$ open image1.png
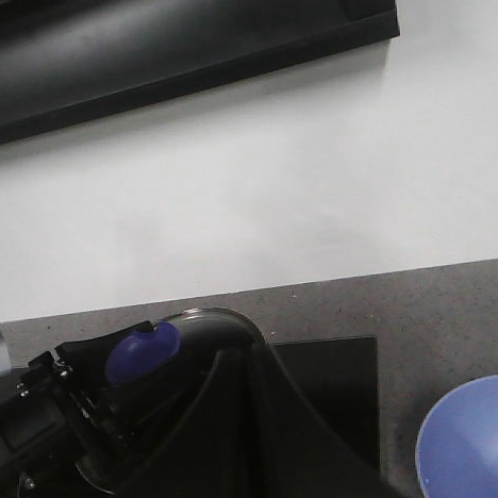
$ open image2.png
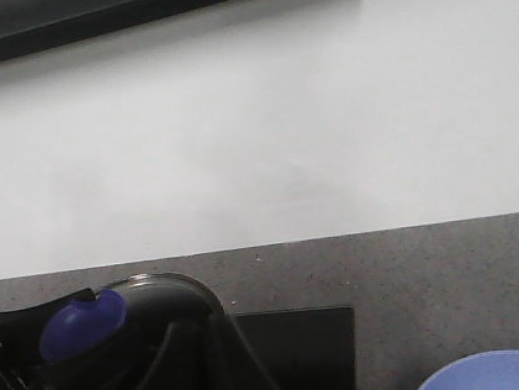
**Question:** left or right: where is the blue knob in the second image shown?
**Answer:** left

